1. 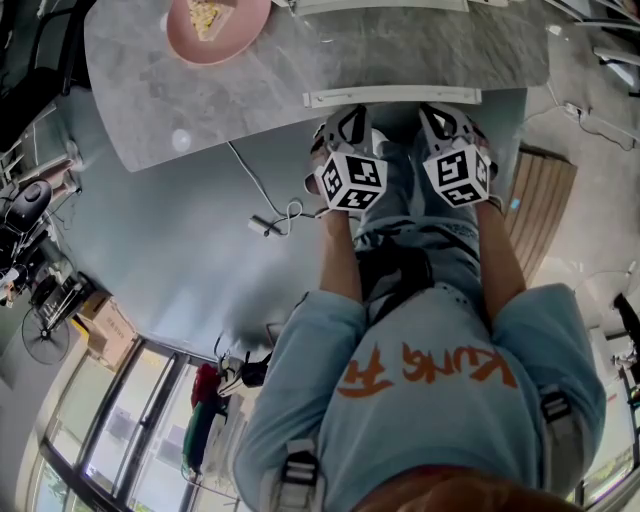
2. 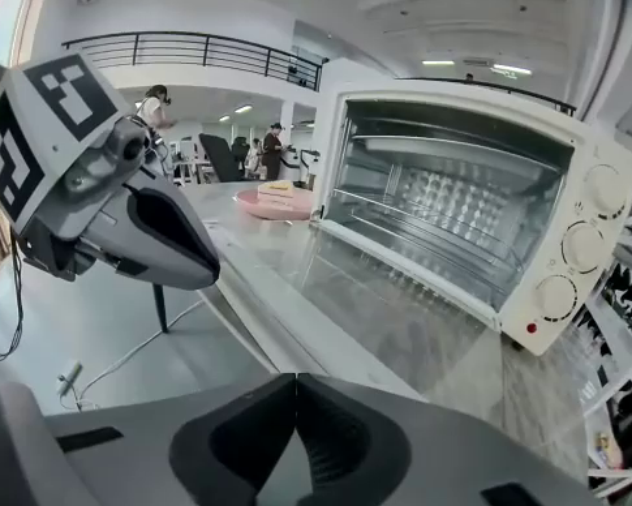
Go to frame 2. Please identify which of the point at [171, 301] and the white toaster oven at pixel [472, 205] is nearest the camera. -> white toaster oven at pixel [472, 205]
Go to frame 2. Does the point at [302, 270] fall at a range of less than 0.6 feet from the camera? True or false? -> false
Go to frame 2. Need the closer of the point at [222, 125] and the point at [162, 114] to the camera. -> point at [162, 114]
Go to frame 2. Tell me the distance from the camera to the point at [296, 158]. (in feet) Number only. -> 14.6
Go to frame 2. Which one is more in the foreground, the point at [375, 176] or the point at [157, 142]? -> point at [375, 176]
